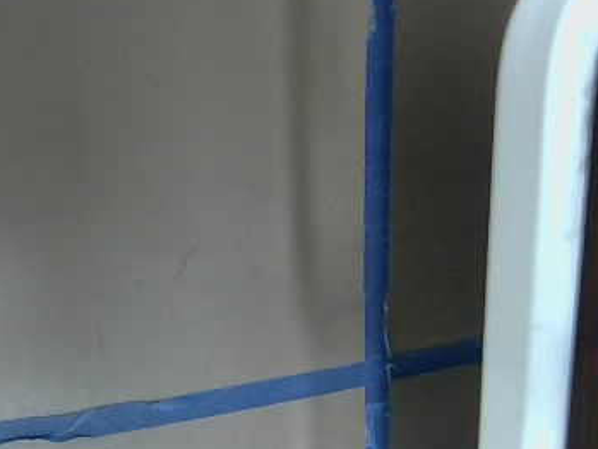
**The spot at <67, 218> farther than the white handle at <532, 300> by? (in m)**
0.106 metres

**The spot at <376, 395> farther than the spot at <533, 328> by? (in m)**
0.164 metres

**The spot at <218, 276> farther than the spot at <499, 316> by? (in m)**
0.122 metres

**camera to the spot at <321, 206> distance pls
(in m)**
0.273 metres

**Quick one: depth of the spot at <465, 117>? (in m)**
0.285 metres

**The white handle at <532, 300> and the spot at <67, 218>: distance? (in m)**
0.154 metres

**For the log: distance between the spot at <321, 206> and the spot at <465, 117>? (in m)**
0.061 metres

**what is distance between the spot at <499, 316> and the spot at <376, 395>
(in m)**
0.164 metres

